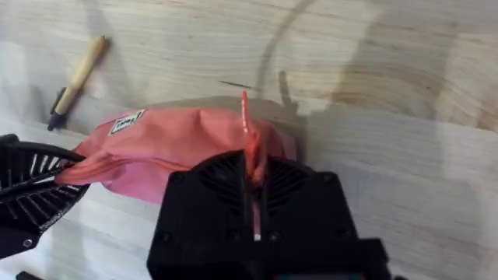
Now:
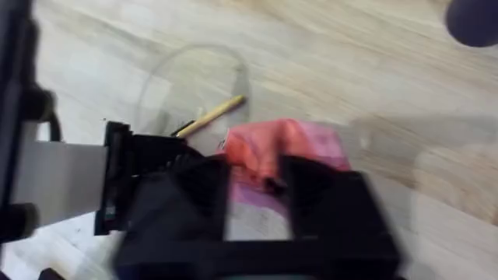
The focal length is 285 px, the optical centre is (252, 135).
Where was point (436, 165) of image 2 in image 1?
[381, 60]
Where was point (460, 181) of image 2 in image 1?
[421, 76]
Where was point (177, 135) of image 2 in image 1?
[56, 112]
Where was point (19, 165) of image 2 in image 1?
out of view
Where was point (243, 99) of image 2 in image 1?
[107, 41]
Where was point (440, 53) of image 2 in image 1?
out of view
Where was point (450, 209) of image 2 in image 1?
[412, 121]
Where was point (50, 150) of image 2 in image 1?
out of view
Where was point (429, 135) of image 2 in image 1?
[363, 15]
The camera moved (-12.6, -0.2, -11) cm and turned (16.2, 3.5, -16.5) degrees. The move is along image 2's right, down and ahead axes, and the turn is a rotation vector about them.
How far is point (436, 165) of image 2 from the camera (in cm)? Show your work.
In image 1: (381, 60)
Lens distortion: small
With the camera's turn undone = (381, 60) rotated by (-16.2, -3.5, 16.5) degrees = (363, 177)
Shift in x = 363 − 436 = -73 px
Pixels from centre = 363 − 252 = 111 px
Depth = (focal length × move right − pixels from centre × move ahead) / shift = (285 × (-12.6) − 111 × (-11)) / (-73) = (-3591 − (-1221)) / (-73) = -2370 / (-73) = 32.5 cm
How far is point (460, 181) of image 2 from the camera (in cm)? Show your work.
In image 1: (421, 76)
Lens distortion: small
With the camera's turn undone = (421, 76) rotated by (-16.2, -3.5, 16.5) degrees = (397, 203)
Shift in x = 397 − 460 = -63 px
Pixels from centre = 397 − 252 = 145 px
Depth = (focal length × move right − pixels from centre × move ahead) / shift = (285 × (-12.6) − 145 × (-11)) / (-63) = (-3591 − (-1595)) / (-63) = -1996 / (-63) = 31.7 cm
